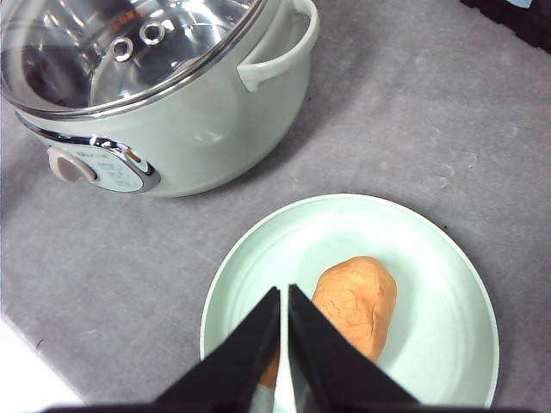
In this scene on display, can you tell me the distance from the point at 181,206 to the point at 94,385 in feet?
0.537

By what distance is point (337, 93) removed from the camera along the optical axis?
1.252ft

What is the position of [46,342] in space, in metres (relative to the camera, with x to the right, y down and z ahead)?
(-0.207, 0.120, 0.341)

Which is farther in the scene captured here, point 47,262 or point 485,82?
point 47,262

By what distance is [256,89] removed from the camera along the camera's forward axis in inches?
10.80

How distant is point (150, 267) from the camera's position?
34.9 cm

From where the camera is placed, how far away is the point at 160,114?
255mm

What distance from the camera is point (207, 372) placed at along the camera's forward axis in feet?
0.250

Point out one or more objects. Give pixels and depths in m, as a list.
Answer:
- orange-brown potato (358,302): 0.239 m
- green plate (258,258): 0.316 m
- sage-green steamer (215,129): 0.283 m

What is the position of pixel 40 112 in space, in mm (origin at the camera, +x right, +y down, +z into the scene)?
(-168, -65, 271)

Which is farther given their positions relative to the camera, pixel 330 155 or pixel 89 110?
pixel 330 155

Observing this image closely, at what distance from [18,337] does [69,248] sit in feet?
0.289

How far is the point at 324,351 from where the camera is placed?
8.4 centimetres

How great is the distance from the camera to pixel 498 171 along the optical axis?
312mm

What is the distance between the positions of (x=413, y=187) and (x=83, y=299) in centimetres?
30.6

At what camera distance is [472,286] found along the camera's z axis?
0.262 meters

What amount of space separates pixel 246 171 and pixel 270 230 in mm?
79
